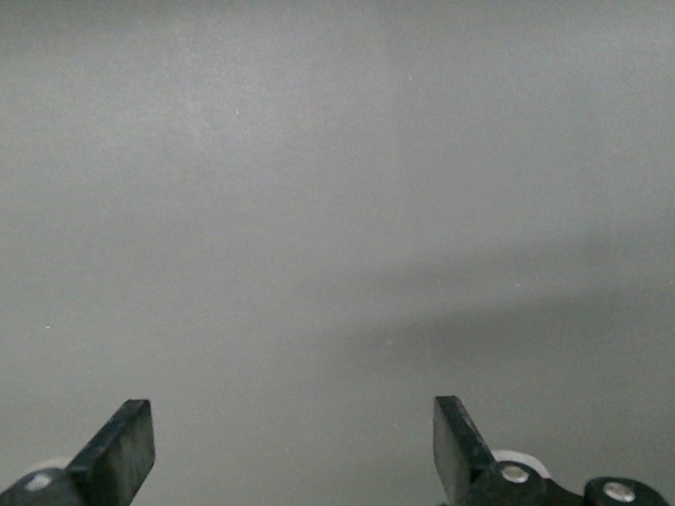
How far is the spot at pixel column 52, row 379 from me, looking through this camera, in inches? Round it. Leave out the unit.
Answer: 22
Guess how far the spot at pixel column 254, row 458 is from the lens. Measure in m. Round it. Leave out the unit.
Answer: 0.59
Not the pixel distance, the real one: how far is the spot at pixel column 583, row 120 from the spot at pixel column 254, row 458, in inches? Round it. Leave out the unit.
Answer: 21
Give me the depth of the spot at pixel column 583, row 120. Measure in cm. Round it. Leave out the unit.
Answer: 52
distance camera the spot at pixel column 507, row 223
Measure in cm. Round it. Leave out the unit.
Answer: 54
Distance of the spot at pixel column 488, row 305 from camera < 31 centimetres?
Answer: no
